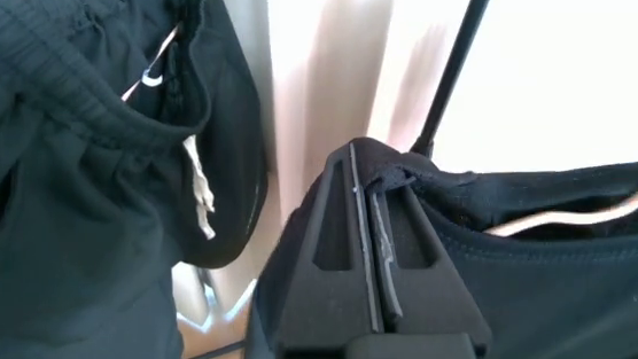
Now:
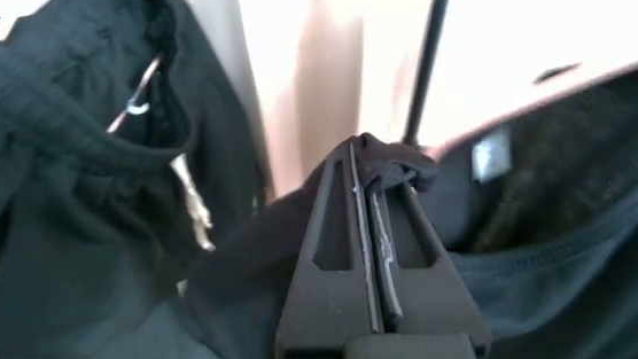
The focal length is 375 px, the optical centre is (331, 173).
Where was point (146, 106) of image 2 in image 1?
[160, 78]
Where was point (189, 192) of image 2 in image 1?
[197, 173]
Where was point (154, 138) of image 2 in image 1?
[164, 115]
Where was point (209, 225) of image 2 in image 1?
[212, 209]
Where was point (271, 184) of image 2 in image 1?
[275, 174]
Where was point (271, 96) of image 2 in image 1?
[284, 82]
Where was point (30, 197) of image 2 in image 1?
[34, 165]
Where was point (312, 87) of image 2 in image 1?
[328, 77]
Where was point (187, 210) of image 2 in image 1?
[193, 192]
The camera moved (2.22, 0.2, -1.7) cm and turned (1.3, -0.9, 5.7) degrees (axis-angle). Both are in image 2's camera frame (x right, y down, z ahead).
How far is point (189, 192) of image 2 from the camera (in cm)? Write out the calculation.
In image 1: (197, 173)
Lens distortion: small
With the camera's turn undone = (197, 173) rotated by (-1.3, 0.9, -5.7) degrees = (205, 194)
Disparity in x = 205 - 189 = 16 px
Pixels from centre = 205 - 331 = -126 px
Depth = (focal length * move right - pixels from centre * move ahead) / disparity = (375 * 2.22 - (-126) * (-1.7)) / 16 = (832.5 - 214.2) / 16 = 618.3 / 16 = 38.6 cm
